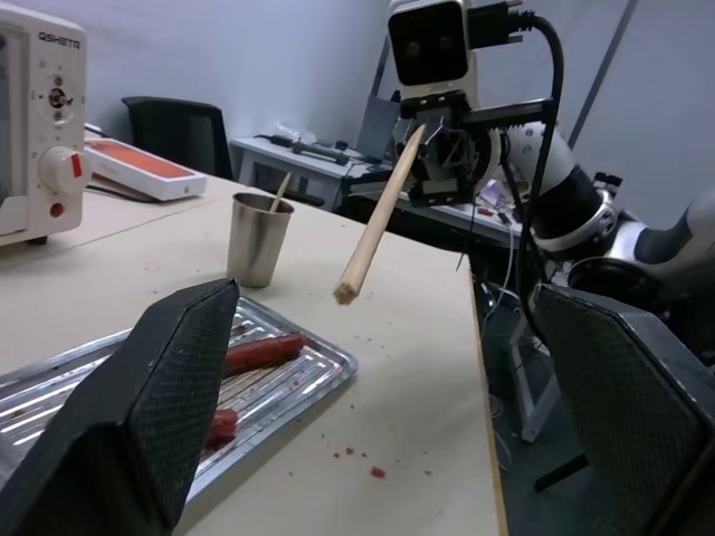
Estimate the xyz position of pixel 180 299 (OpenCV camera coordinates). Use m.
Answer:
(-0.031, 0.005, 0.081)

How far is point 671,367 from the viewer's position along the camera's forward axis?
6.2 cm

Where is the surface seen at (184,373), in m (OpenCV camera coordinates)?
(-0.027, 0.016, 0.071)

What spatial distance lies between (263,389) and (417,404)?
119 millimetres

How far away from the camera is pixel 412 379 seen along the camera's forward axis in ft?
1.207

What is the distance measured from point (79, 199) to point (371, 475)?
35.5cm

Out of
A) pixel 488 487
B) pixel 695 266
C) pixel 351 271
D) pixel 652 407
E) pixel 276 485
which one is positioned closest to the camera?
pixel 652 407

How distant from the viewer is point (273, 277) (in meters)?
0.482

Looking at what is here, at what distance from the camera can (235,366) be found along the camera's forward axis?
30.6 centimetres

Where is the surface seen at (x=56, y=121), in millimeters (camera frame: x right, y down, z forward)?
(-243, -127, 361)

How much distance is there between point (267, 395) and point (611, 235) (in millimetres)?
307

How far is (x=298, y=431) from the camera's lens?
0.278 meters

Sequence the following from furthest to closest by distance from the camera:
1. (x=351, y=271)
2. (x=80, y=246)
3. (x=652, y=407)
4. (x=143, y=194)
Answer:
(x=143, y=194) > (x=80, y=246) > (x=351, y=271) > (x=652, y=407)

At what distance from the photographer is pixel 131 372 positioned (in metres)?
0.062

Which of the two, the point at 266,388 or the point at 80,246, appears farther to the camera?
the point at 80,246

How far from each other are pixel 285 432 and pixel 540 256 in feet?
0.891

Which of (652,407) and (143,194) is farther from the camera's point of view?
(143,194)

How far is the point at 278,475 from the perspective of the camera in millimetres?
244

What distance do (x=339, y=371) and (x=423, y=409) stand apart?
71 mm

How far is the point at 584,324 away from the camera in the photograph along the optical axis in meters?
0.082

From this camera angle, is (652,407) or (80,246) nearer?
(652,407)

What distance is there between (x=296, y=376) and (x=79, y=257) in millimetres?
248

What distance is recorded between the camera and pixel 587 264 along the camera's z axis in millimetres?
369
